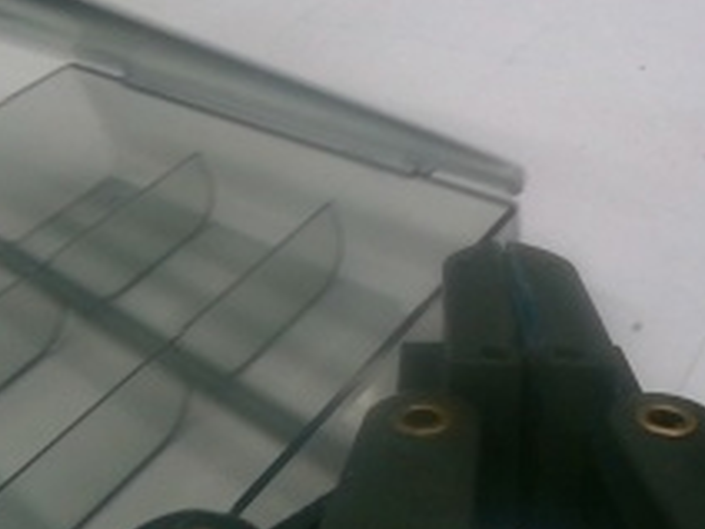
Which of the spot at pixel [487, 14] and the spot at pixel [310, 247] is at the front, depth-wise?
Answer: The spot at pixel [310, 247] is nearer.
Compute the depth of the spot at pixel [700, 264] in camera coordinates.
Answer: That's 7.6 in.
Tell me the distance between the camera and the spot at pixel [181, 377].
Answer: The camera is 8.1 in from the spot at pixel [181, 377].
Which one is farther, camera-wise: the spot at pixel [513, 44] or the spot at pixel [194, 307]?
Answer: The spot at pixel [513, 44] is further.
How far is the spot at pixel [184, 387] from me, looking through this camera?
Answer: That's 8.0 in.
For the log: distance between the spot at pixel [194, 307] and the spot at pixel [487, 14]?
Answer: Around 7.8 in.
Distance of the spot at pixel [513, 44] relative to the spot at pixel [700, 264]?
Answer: About 5.9 in.
